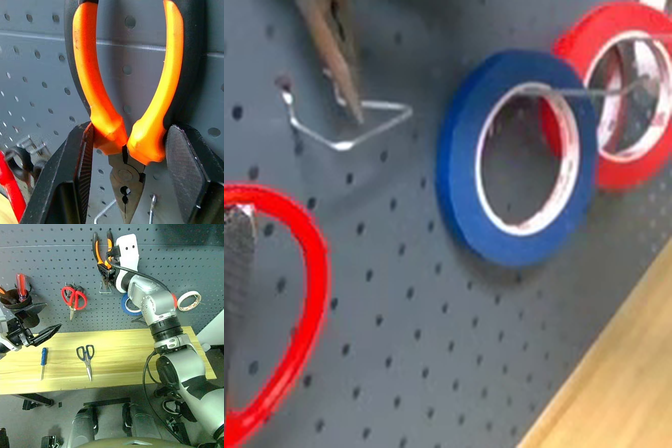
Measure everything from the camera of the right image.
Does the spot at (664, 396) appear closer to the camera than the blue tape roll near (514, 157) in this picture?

No.

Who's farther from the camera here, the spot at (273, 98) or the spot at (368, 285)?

spot at (368, 285)

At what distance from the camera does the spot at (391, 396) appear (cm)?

39

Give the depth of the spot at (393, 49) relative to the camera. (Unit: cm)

34

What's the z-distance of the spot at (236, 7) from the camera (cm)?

27

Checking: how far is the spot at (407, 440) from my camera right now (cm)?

40

